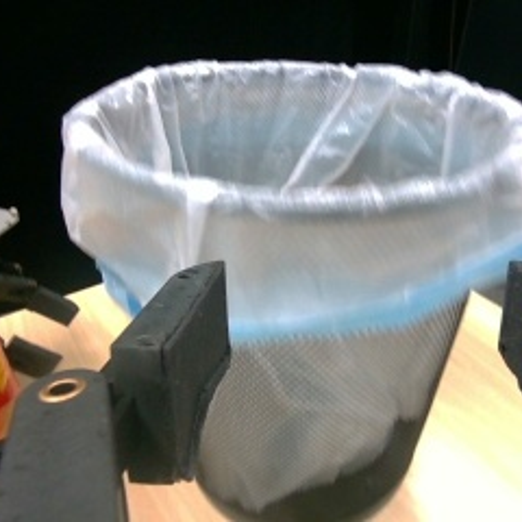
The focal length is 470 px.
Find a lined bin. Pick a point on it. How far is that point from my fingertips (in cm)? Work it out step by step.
Where the fingertips would meet: at (360, 288), depth ≈ 11.2 cm
Lined bin: at (299, 283), depth ≈ 17.7 cm
Forward = object depth − fingertip depth = 17.7 − 11.2 = 6.5 cm
Right of the fingertips ≈ -1.8 cm
Down from the fingertips ≈ 0.2 cm
Straight-line distance = √(forward² + right² + down²) = √(6.5² + (-1.8)² + 0.2²) = 6.7 cm
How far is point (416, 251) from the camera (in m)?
0.18
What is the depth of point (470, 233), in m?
0.19
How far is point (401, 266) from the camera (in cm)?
17.9
